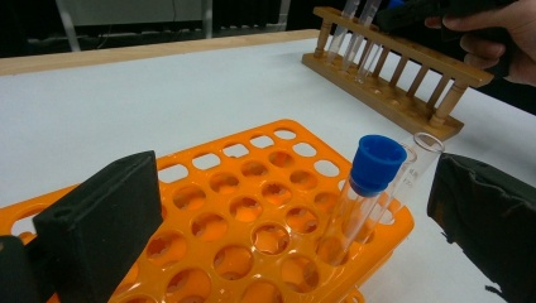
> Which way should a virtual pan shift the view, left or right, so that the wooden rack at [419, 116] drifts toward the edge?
Left
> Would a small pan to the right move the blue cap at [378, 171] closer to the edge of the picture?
No
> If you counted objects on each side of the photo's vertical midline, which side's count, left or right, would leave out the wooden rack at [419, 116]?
Left
